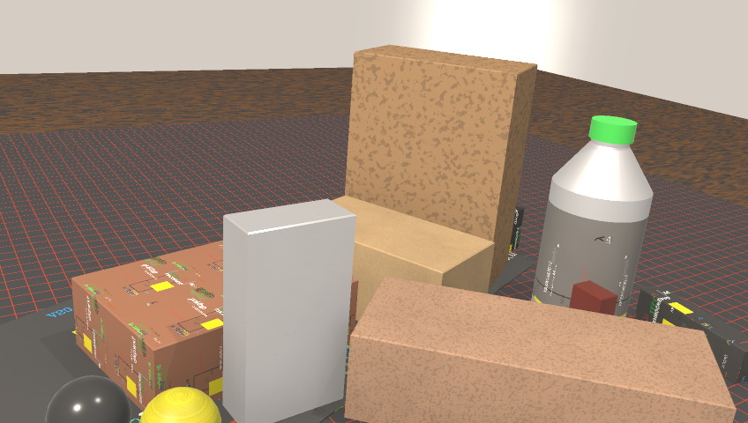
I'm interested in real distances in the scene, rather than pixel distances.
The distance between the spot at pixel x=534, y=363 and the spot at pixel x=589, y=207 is 0.149 m.
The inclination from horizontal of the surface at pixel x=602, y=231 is 90 deg.
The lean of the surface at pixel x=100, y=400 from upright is 52 deg.
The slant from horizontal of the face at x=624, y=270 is 90 deg.
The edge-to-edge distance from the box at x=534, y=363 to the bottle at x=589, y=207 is 0.065 m.
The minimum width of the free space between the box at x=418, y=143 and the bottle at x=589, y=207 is 0.036 m.
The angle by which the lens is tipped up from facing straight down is 70 deg.
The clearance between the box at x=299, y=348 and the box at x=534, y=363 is 0.006 m.
